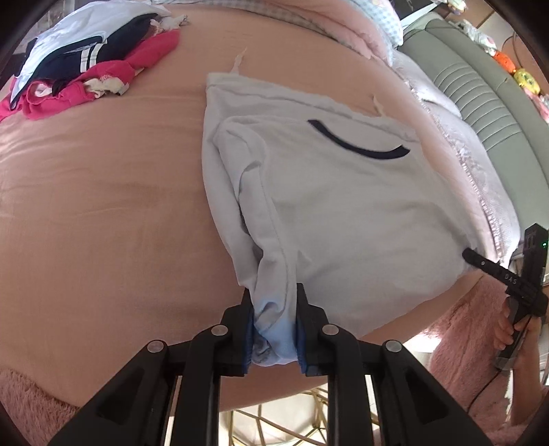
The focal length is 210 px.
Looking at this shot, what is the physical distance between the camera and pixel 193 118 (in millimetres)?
167

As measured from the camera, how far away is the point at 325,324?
83 mm

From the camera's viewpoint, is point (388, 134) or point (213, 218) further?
point (388, 134)

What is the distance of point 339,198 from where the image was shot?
0.18 metres

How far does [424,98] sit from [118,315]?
3.351 ft

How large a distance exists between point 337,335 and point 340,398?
29 millimetres

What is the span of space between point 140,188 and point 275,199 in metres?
0.10

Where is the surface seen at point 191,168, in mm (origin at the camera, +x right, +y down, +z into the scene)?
(-62, -51, 149)

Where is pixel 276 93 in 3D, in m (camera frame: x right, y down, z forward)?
(0.006, -0.172, 0.217)

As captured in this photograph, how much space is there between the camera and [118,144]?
133 mm

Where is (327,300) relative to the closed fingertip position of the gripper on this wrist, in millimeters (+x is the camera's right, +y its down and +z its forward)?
(40, 13, 13)

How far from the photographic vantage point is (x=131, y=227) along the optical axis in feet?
0.39

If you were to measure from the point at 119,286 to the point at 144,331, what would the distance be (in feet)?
0.11

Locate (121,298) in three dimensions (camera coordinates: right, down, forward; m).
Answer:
(-0.093, 0.040, 0.102)

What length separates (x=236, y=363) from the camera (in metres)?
0.06

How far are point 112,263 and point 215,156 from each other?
0.361 ft

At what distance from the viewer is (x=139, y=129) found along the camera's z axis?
0.14 meters

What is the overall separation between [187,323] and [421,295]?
0.731 feet

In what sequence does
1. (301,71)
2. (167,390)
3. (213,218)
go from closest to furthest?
(167,390) → (213,218) → (301,71)

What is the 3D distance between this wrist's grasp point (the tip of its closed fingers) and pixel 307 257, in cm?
3.6

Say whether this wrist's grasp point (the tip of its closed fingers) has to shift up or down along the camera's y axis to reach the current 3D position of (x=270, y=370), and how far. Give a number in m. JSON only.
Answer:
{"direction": "down", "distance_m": 0.055}

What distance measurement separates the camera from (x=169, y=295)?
11.3cm

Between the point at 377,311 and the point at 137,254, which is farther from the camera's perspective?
the point at 377,311

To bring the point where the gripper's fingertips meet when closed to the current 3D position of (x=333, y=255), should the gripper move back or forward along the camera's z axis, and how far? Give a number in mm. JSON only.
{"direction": "forward", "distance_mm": 26}

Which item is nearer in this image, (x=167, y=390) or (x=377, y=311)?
(x=167, y=390)

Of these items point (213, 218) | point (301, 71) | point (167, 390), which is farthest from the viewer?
point (301, 71)

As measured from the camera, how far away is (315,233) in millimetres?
159
